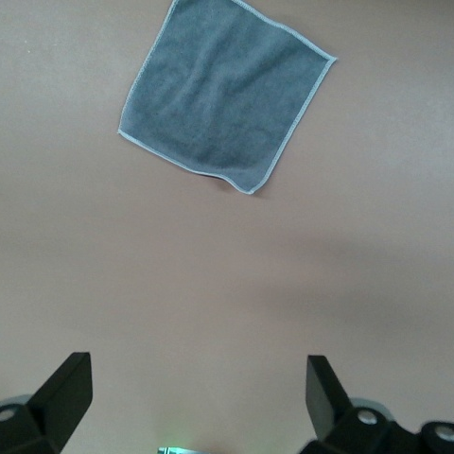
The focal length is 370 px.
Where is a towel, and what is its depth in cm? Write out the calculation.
Pixel: (226, 113)
Edges: (150, 50), (293, 131)
Apparent span = √((293 − 150)² + (131 − 50)²) = 164 px
True span ≈ 22.9 cm
Depth = focal length × true span / apparent span = 370 × 22.9 / 164 = 51.7 cm
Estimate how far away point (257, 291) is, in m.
0.58
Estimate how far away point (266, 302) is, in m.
0.59
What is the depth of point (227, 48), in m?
0.50
